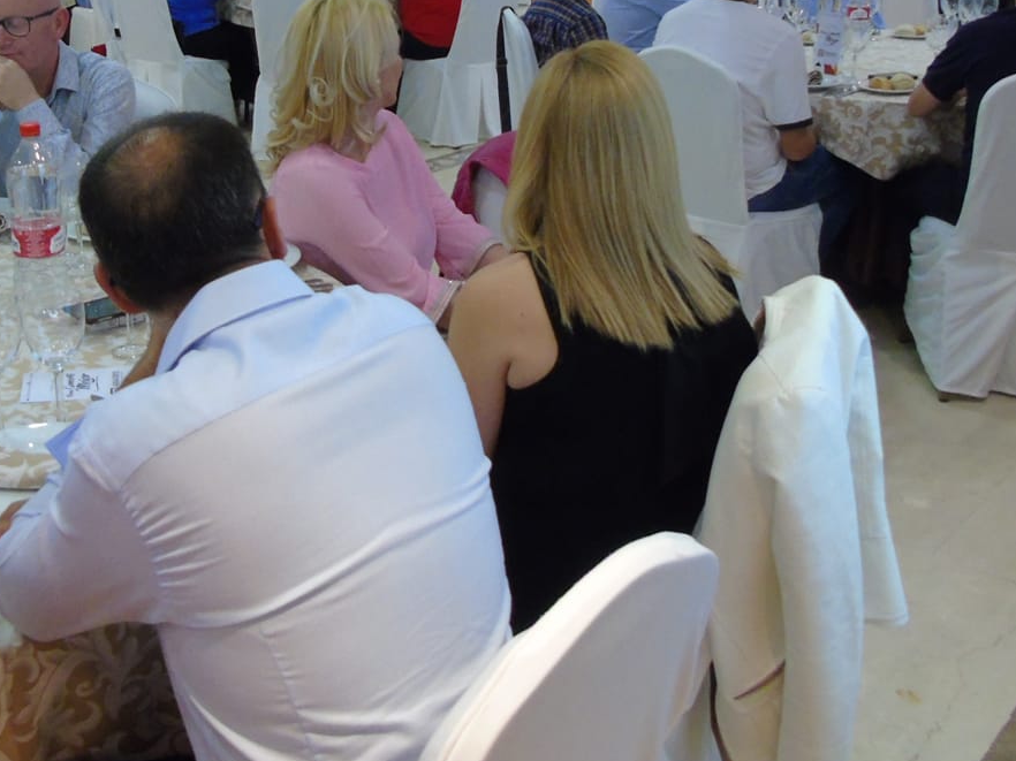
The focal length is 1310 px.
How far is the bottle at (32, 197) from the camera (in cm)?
217.7
